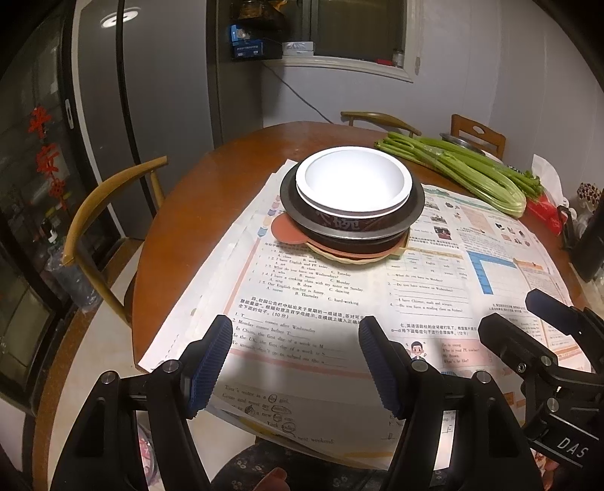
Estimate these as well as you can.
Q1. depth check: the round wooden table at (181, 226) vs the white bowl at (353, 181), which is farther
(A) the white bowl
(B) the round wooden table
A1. B

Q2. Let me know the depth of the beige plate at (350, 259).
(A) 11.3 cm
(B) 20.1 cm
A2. B

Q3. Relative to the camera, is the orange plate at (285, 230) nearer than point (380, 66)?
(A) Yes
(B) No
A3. A

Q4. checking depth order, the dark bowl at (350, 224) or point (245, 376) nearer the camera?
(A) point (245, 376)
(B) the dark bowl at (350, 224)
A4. A

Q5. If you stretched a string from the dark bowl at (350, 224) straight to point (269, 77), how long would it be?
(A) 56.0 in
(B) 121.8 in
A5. A

